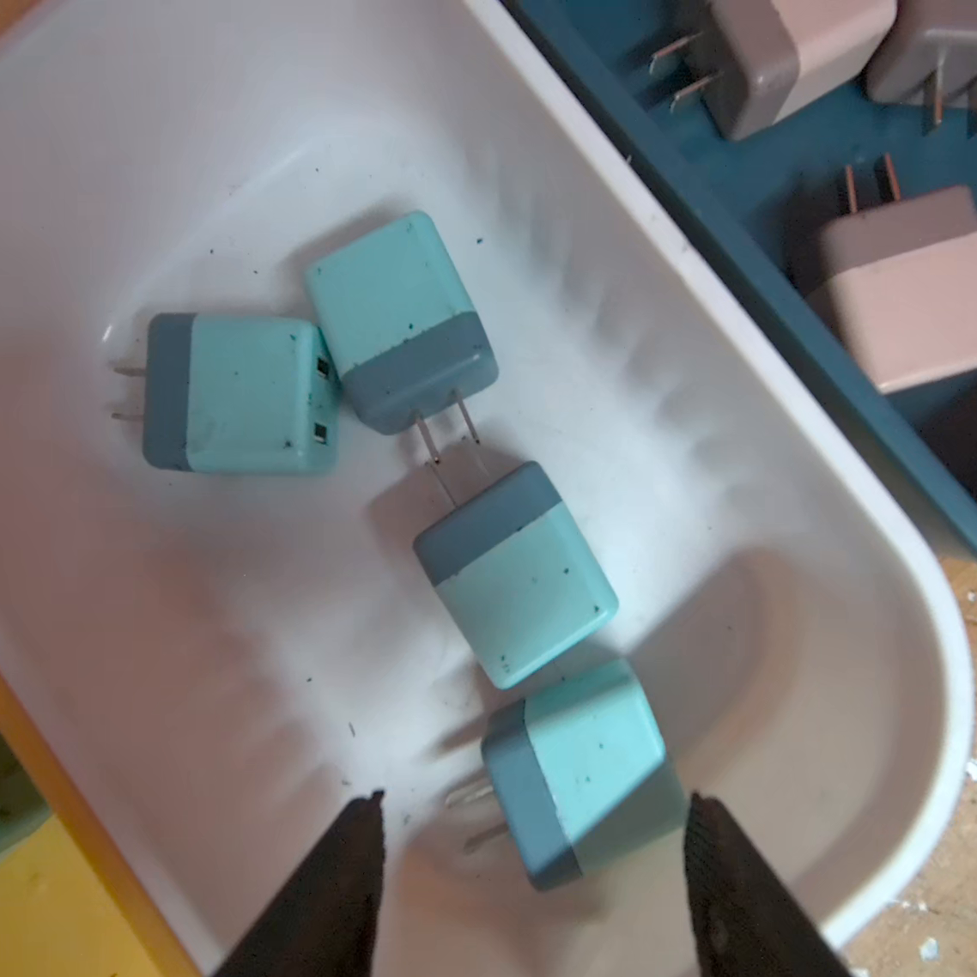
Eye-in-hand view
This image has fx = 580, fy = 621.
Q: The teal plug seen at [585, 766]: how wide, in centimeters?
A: 4.6 centimeters
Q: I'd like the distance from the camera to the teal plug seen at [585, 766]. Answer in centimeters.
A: 15.1 centimeters
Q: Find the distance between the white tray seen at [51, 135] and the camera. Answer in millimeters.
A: 141 millimeters
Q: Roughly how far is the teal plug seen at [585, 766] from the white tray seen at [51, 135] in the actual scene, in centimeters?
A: 19.9 centimeters
